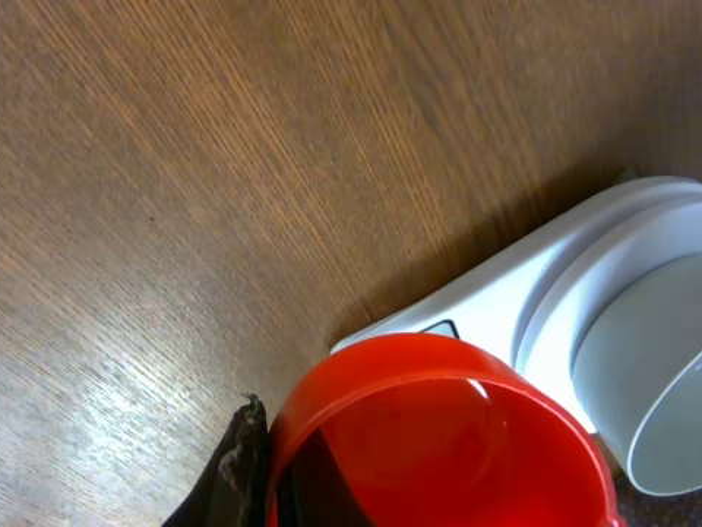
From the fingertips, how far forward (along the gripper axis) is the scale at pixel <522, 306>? Approximately 12.6 centimeters.
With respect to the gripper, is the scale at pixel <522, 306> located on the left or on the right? Right.
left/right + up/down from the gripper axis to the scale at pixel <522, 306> 11.6 centimeters to the right / 4.7 centimeters down.
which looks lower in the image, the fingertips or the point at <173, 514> The point at <173, 514>.
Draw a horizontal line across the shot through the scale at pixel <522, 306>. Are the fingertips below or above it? Below.
